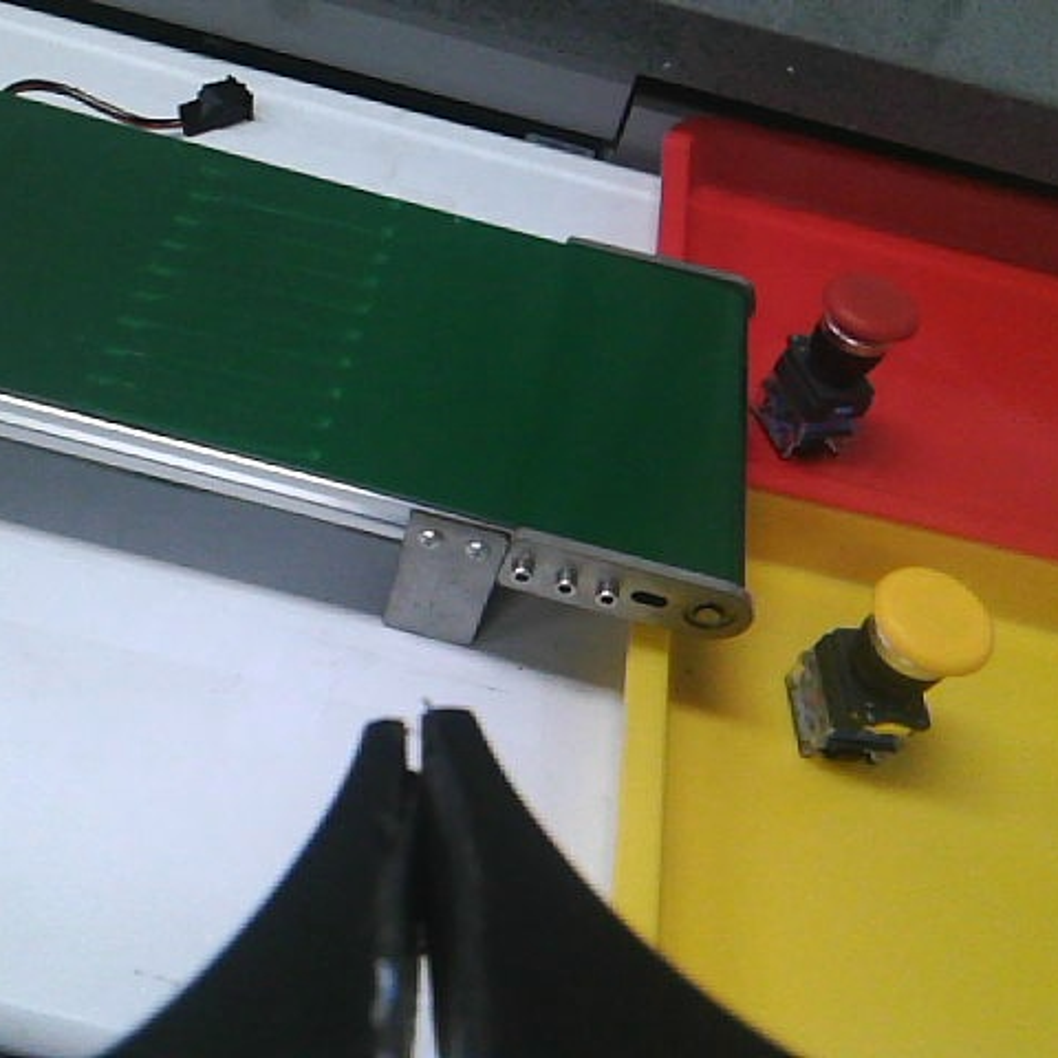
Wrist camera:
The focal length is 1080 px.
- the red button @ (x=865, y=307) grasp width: 36 mm.
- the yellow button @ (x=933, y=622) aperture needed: 35 mm.
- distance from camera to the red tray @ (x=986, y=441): 497 mm.
